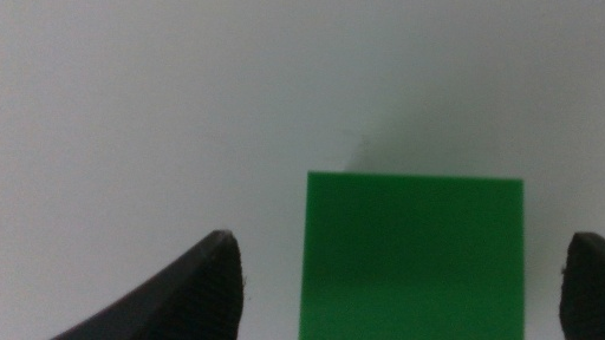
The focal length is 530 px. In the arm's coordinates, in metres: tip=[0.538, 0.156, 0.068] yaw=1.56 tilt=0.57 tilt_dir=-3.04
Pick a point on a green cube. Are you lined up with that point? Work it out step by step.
Green cube: pixel (412, 255)
Spot straight below the gripper: (400, 271)
Gap right in the picture ≈ 0.003 m
Gap up in the picture ≈ 0.004 m
Picture right, in the arm's axes = (cos(yaw), sin(yaw)) = (cos(1.56), sin(1.56)) = (0.011, 1.000)
Picture up, in the arm's axes = (-sin(yaw), cos(yaw)) = (-1.000, 0.011)
Move = gap right × picture right + gap up × picture up = 0.003 × (0.011, 1.000) + 0.004 × (-1.000, 0.011) = (-0.004, 0.003) m
Target = tip + move = (0.538, 0.156) + (-0.004, 0.003) = (0.534, 0.159) m
Distance to move = √((-0.004)² + 0.003²) = 0.005 m
Lined up (within 0.02 m)? 0.005 < 0.02, so yes
